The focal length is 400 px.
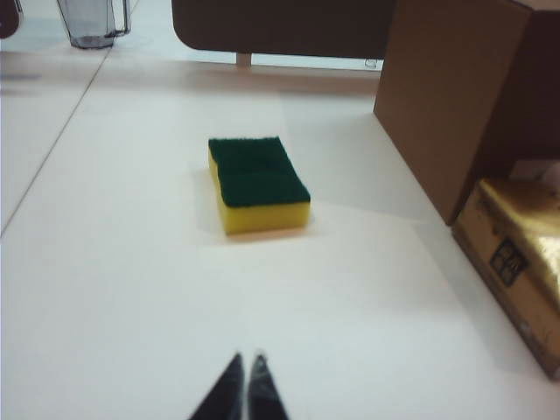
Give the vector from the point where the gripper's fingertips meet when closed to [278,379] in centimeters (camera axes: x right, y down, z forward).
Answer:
(0.4, 5.7, 12.9)

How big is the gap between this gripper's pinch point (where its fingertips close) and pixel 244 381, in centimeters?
14.0

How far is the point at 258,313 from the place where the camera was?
25.7 cm

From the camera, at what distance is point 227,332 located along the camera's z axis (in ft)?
0.800

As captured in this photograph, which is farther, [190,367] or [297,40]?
[297,40]

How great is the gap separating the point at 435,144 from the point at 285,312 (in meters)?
0.217

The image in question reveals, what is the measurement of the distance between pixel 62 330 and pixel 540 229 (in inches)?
11.97

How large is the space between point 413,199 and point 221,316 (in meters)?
0.220

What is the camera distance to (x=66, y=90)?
1.603 ft

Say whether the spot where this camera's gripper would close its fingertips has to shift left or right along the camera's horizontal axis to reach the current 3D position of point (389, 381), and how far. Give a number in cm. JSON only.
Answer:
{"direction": "right", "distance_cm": 6.8}

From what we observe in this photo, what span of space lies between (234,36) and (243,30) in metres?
0.017

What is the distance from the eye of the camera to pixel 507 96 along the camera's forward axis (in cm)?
27.9

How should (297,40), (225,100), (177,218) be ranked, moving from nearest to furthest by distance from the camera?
(177,218) < (225,100) < (297,40)

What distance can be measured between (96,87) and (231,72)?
0.623ft

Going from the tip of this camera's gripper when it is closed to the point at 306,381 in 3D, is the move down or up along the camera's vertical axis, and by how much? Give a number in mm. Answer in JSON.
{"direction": "down", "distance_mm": 58}

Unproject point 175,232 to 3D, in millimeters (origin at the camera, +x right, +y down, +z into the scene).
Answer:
(-88, 17, 310)

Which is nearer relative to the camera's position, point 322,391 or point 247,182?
point 322,391

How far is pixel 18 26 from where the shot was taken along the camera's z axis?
53.5 cm

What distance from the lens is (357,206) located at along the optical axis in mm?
361

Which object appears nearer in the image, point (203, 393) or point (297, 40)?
point (203, 393)

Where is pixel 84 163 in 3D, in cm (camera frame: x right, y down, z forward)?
(-18.9, -4.5, 37.1)

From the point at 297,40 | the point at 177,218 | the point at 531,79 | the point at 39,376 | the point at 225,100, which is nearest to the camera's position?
the point at 39,376

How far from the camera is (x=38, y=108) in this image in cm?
44.4

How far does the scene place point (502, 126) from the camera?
0.293m

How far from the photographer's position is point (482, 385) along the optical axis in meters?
0.234

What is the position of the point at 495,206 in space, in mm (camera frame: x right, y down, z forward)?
(152, -4, 291)

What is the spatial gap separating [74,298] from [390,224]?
0.246m
